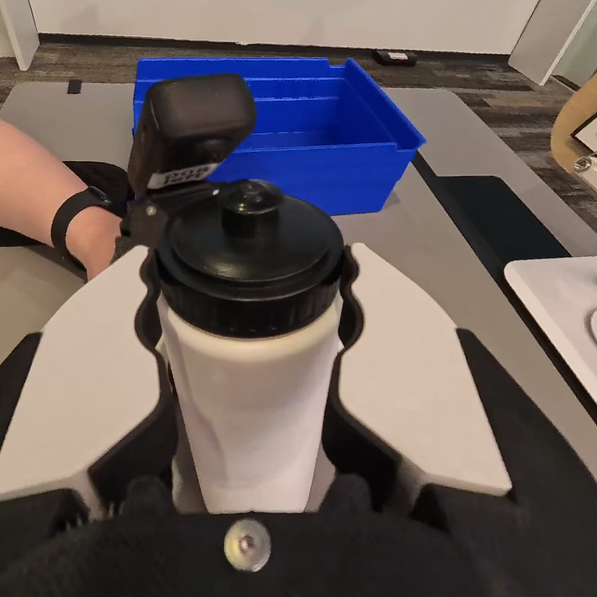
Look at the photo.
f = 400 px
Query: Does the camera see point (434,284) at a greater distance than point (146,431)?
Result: yes
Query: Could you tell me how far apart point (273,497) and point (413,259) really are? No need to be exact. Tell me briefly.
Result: Measured point to point, point (273,497) and point (413,259) are 0.32 m apart.
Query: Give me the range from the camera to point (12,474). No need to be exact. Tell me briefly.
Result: Point (12,474) has a depth from the camera of 0.06 m.
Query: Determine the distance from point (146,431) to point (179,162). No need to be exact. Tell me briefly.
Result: Taking depth into account, point (146,431) and point (179,162) are 0.13 m apart.
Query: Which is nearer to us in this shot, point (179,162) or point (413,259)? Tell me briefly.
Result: Weighing point (179,162) against point (413,259) for camera distance, the nearer is point (179,162).
